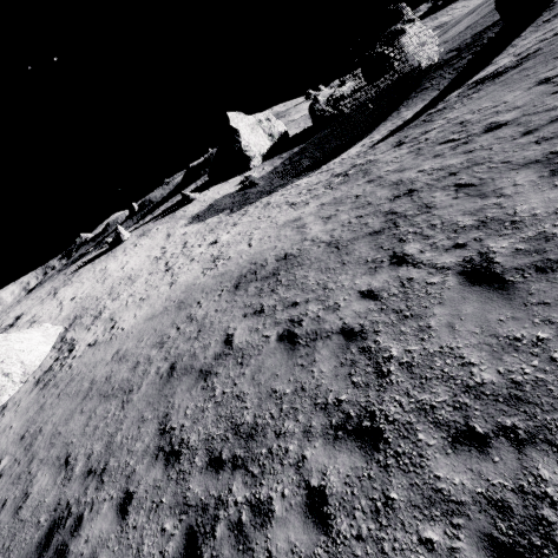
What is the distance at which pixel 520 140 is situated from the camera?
919cm

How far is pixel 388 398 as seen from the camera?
5.32 metres

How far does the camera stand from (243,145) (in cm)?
4742

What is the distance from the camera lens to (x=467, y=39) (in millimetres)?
36745

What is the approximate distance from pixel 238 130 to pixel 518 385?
48240mm

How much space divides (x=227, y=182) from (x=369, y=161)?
29175 millimetres

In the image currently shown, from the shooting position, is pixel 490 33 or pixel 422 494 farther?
pixel 490 33

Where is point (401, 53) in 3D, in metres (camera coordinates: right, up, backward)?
(11.96, 21.98, -34.52)

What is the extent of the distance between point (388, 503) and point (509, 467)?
1.31 m

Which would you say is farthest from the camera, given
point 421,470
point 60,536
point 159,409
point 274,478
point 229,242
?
point 229,242

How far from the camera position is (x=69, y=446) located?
1050cm

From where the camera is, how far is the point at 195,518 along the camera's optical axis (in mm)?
5861

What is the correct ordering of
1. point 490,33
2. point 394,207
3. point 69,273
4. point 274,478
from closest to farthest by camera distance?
point 274,478 → point 394,207 → point 490,33 → point 69,273

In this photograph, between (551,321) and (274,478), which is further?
(274,478)

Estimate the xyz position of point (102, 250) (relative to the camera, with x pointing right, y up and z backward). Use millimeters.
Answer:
(-19038, 3238, -42203)

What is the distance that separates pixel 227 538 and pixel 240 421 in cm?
198

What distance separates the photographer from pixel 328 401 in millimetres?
6033

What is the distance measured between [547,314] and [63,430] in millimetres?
12403

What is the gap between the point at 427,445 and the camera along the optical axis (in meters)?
4.41

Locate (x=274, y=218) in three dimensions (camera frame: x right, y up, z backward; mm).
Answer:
(-221, 3423, -20981)

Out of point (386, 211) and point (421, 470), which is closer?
point (421, 470)

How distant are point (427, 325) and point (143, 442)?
641 cm

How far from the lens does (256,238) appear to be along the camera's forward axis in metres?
18.6
